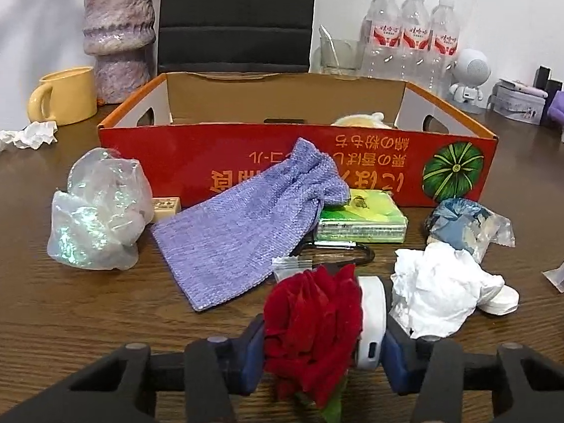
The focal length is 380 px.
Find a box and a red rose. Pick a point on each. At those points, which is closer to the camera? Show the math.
Box: at (200, 135), depth ≈ 25.3 cm
Red rose: at (311, 312), depth ≈ 12.8 cm
Comparison: 12.8 < 25.3
Closer to the camera: red rose
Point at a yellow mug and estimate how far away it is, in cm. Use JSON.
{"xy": [63, 98], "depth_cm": 43.6}
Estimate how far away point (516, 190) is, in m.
0.391
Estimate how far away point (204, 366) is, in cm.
8.4
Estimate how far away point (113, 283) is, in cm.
20.8
